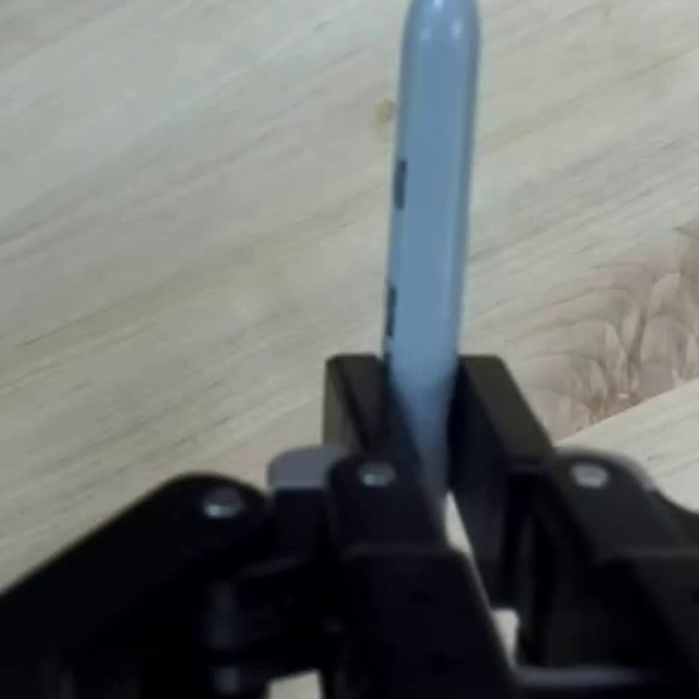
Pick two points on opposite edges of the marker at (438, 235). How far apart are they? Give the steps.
True size ≈ 1.1 cm
Edges: (389, 233), (468, 237)
Size in pixels = √((468 − 389)² + (237 − 233)²) = 79 px
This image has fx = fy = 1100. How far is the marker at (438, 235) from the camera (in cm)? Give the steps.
Distance from the camera = focal length × true size ÷ size in pixels = 1100 × 1.1 ÷ 79 = 15.3 cm
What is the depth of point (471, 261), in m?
0.312
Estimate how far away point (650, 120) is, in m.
0.300
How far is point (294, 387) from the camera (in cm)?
32.5
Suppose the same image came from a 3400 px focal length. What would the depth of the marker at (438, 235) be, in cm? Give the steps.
Distance from the camera = focal length × true size ÷ size in pixels = 3400 × 1.1 ÷ 79 = 47.3 cm
